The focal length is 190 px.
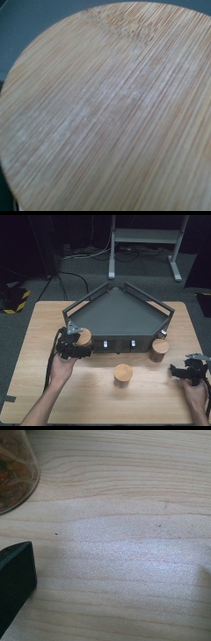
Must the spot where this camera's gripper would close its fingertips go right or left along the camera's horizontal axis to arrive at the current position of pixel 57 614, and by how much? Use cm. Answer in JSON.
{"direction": "left", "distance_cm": 4.1}

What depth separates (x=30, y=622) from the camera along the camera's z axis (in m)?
0.117

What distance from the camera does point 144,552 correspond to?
0.138 m

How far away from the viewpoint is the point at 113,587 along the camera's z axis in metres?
0.126

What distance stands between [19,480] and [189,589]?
0.485 ft

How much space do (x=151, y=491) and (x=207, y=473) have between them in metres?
0.059

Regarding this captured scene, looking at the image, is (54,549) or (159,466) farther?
(159,466)

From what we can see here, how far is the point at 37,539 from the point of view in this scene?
146mm

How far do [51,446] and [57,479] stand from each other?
50 millimetres

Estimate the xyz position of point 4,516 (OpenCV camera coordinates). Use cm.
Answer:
(-8.1, -1.5, 15.6)

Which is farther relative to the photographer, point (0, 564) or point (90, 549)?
point (90, 549)

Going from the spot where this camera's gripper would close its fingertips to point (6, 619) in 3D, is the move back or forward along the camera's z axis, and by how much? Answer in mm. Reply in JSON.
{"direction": "back", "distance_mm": 40}

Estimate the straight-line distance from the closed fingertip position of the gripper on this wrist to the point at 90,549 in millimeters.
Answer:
36

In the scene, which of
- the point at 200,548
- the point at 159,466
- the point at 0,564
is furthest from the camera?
the point at 159,466

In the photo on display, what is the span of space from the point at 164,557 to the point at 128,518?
41 millimetres

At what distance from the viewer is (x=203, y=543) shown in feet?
0.460

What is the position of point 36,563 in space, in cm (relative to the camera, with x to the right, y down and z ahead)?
(-4.9, 2.0, 13.6)

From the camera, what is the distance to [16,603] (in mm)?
78

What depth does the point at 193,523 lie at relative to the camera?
149 millimetres

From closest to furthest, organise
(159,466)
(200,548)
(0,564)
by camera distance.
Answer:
1. (0,564)
2. (200,548)
3. (159,466)

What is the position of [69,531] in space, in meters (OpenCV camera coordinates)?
(-0.027, -0.003, 0.148)

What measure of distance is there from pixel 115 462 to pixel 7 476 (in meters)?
0.096

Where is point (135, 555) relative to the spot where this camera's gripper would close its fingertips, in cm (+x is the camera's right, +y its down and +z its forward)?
(1.1, 0.8, 2.5)

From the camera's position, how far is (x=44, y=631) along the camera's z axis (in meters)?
0.115

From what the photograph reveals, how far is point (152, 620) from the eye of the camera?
11.6 centimetres

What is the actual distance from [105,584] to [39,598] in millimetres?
44

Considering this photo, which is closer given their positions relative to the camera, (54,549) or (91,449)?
(54,549)
